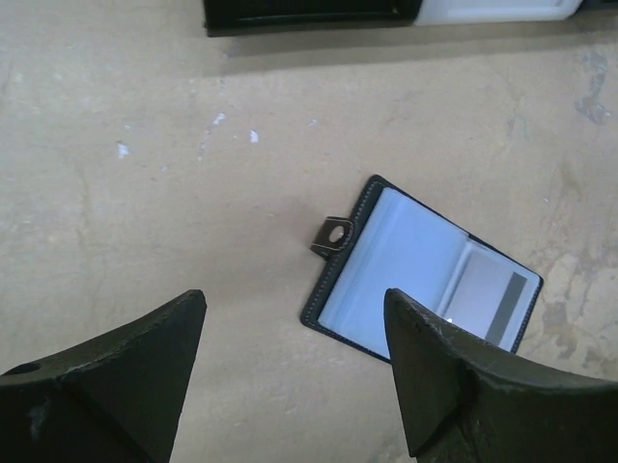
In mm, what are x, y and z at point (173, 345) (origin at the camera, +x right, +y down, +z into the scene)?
(-42, 33, 112)

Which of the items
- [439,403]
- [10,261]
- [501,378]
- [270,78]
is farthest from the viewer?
[270,78]

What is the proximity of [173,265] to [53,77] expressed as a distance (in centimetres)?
11.4

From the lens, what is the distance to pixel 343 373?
0.239 metres

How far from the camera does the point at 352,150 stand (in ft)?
0.780

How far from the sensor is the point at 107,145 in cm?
19.7

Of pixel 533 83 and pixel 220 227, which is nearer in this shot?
pixel 220 227

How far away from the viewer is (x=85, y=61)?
0.194m

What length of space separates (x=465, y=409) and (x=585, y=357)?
0.992 feet

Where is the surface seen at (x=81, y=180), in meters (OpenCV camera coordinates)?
(-0.121, -0.028, 0.194)

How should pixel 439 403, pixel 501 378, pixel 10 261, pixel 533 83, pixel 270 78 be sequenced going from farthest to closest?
pixel 533 83, pixel 270 78, pixel 10 261, pixel 439 403, pixel 501 378

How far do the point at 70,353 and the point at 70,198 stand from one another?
140 millimetres

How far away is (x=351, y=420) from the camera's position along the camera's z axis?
0.241 meters

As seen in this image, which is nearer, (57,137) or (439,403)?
(439,403)

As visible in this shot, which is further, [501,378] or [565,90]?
[565,90]

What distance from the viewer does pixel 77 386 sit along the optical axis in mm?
66

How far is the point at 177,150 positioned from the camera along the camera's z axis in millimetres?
208

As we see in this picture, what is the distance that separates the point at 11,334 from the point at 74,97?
12.4 cm

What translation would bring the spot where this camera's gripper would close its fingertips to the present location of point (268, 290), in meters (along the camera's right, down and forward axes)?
(-0.019, 0.008, 0.076)

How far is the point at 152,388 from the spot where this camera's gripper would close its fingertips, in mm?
63

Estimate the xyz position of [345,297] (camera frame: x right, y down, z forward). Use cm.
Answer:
(1.9, 3.8, 22.5)

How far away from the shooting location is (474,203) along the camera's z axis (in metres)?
0.265

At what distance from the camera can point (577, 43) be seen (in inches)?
11.43

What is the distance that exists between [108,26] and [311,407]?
246 mm

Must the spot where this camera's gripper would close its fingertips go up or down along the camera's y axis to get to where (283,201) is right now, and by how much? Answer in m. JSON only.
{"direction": "up", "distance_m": 0.045}

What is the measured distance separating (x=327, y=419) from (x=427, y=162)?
0.180 meters

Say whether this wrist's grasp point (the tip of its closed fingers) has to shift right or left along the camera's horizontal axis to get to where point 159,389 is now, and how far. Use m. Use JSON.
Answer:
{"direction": "left", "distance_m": 0.034}
